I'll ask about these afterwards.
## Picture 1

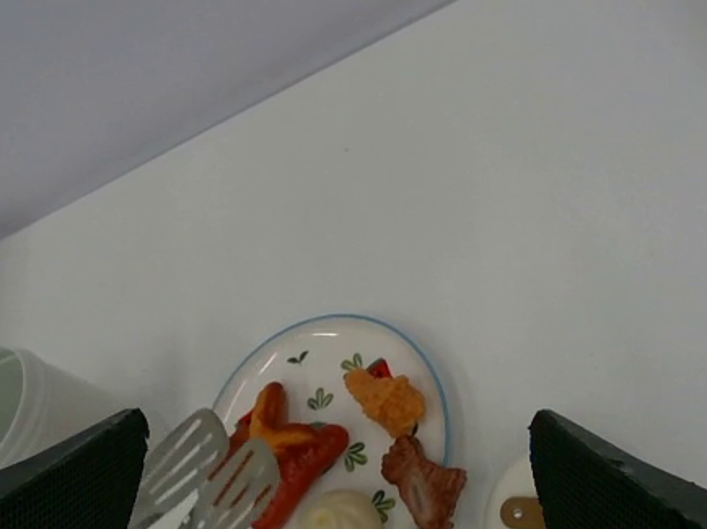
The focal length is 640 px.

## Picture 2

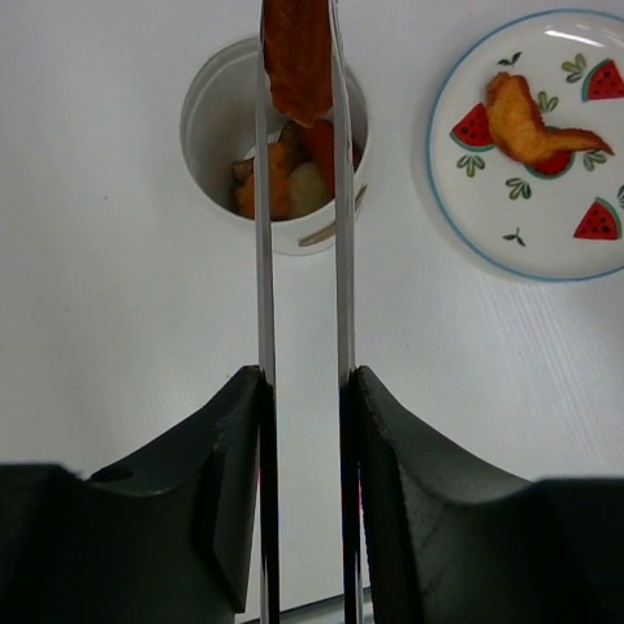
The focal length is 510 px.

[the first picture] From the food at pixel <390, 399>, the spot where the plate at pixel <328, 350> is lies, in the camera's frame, 4 cm to the left, 3 cm up and 8 cm forward.
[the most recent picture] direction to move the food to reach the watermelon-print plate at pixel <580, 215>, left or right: right
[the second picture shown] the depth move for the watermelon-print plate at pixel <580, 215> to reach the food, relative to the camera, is closer
